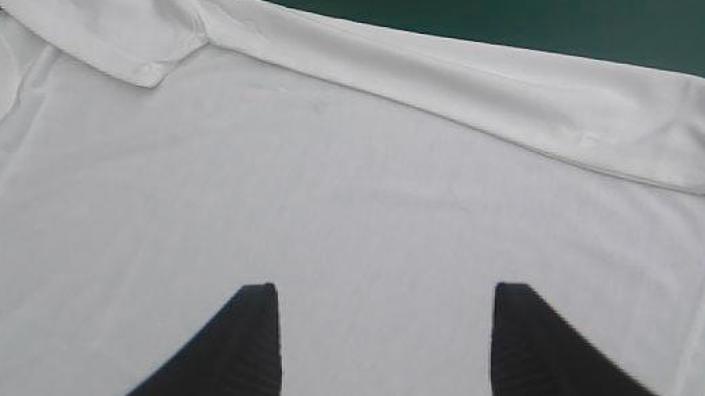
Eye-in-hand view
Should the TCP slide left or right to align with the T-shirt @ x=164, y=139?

Left.

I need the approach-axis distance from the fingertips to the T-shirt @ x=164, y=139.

Around 0.383 m.

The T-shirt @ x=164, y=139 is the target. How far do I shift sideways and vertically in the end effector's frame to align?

0.162 m left / 0.097 m down.

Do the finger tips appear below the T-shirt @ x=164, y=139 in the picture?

Yes.

